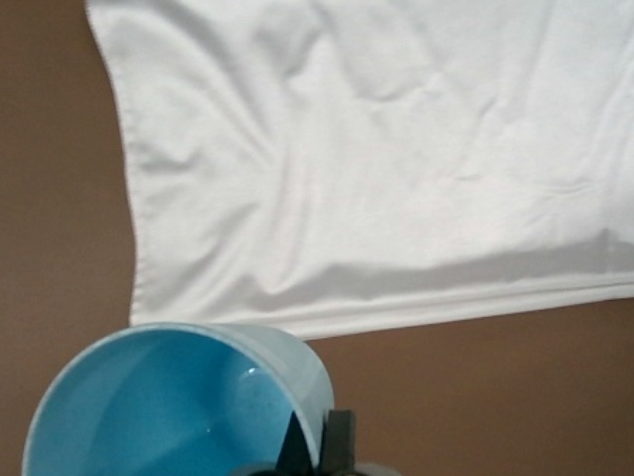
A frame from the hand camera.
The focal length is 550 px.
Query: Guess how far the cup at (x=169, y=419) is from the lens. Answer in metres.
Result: about 0.20 metres
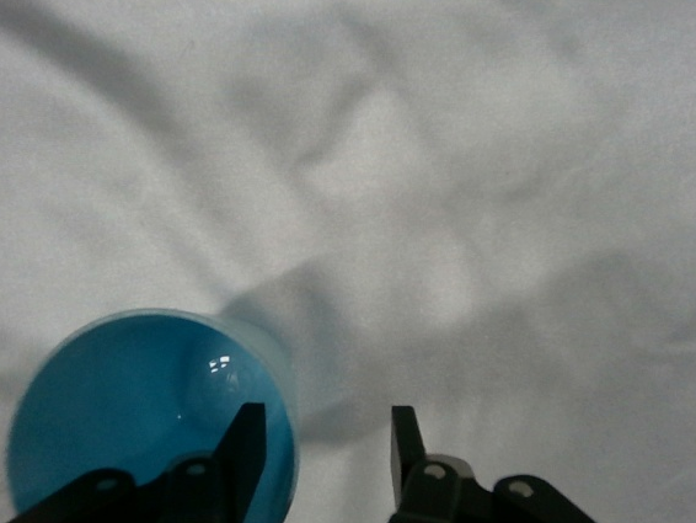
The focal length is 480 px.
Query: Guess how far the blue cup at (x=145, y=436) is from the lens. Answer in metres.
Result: about 0.18 metres
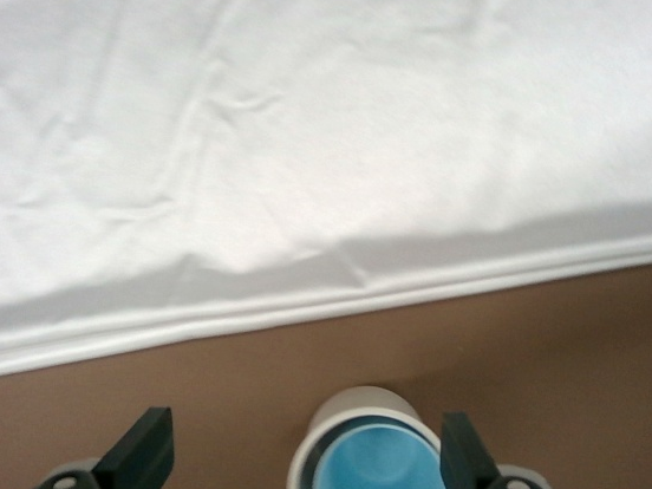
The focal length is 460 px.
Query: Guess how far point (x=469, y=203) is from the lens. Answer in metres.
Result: about 0.34 metres
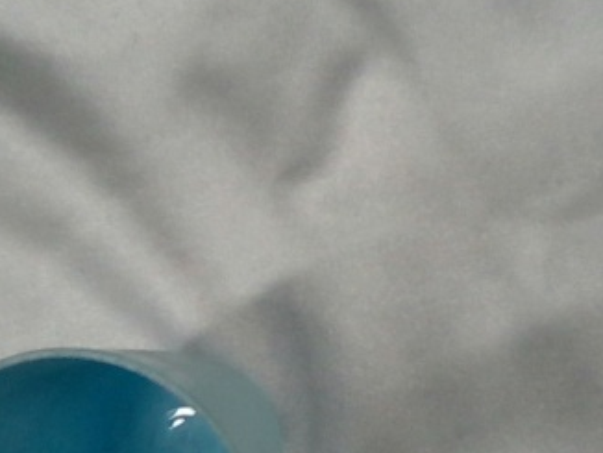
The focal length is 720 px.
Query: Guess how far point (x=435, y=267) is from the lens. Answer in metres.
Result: about 0.23 metres
